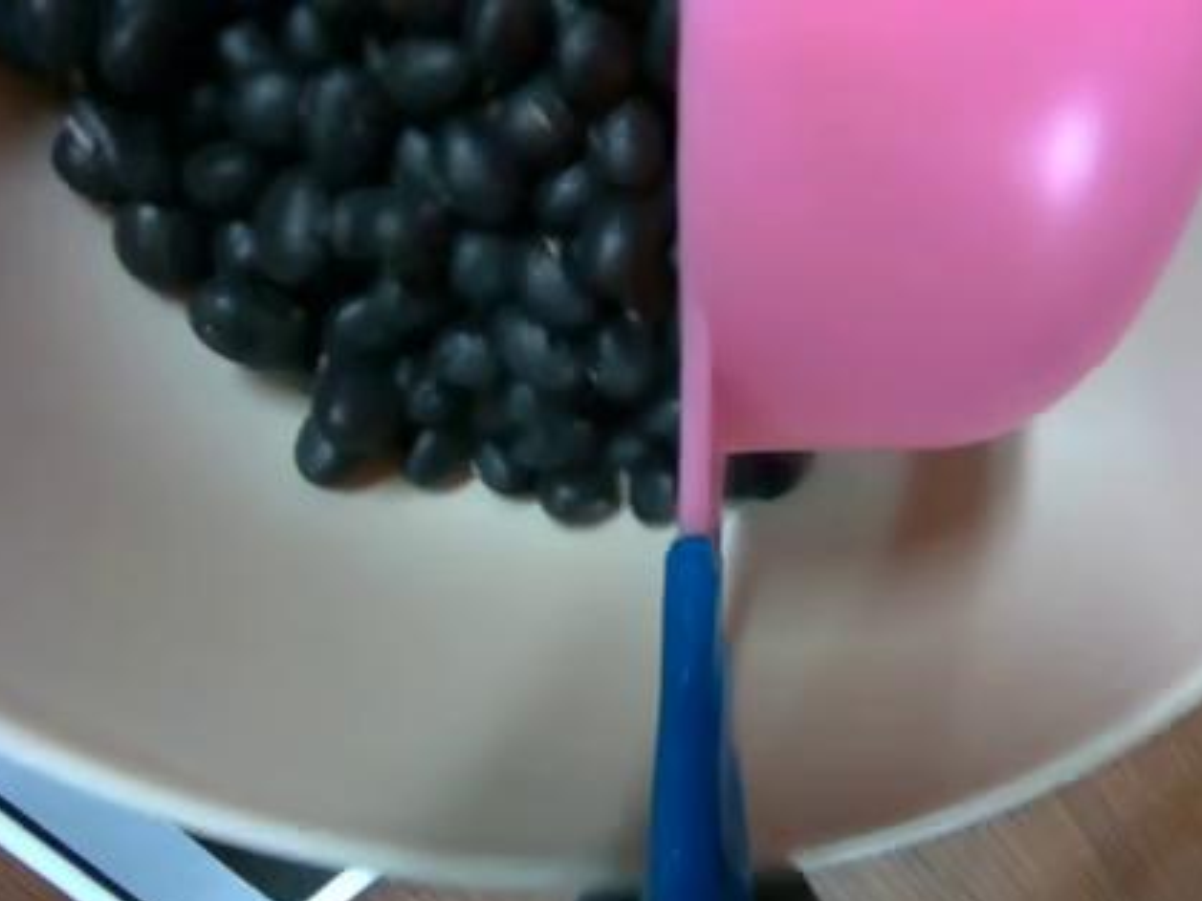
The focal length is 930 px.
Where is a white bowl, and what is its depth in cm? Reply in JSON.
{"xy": [339, 672], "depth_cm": 9.1}
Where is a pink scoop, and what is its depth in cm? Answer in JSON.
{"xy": [950, 147], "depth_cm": 7.4}
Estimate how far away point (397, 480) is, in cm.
11.7
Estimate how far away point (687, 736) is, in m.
0.069
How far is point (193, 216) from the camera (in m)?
0.107
